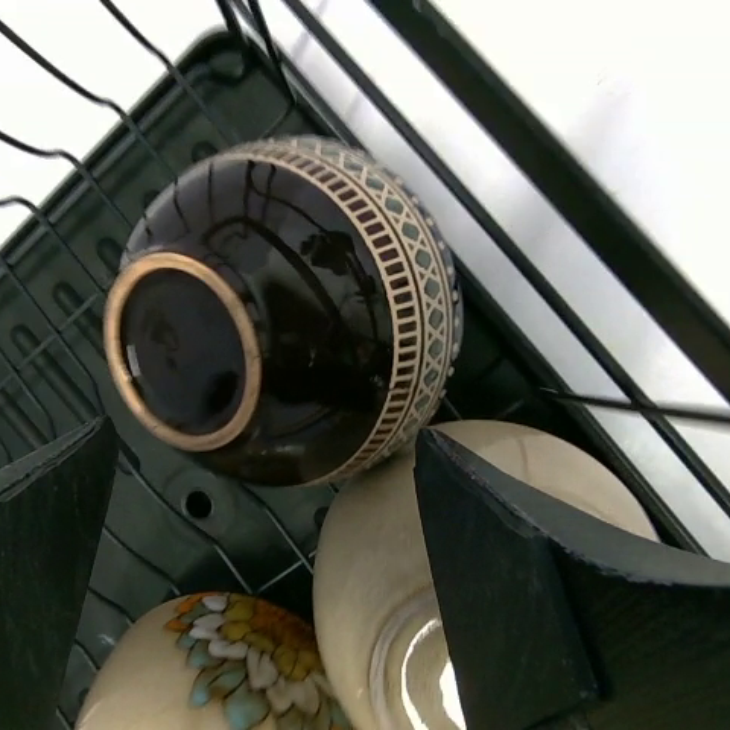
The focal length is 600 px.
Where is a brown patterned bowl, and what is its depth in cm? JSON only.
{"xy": [285, 311], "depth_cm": 14.4}
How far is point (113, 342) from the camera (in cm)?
16.9
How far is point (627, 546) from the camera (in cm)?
7.9
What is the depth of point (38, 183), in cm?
30.3
